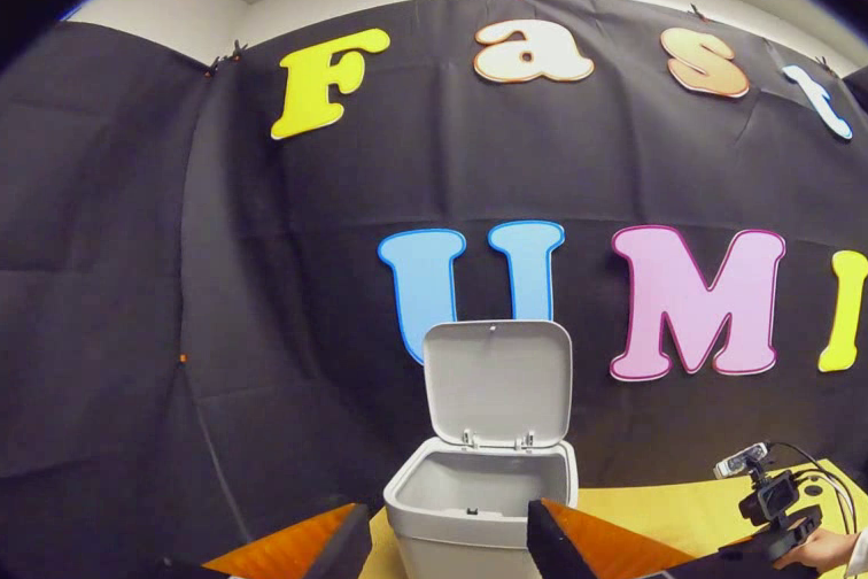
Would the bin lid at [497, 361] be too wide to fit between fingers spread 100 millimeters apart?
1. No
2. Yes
2
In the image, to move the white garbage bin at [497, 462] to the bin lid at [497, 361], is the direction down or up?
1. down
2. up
2
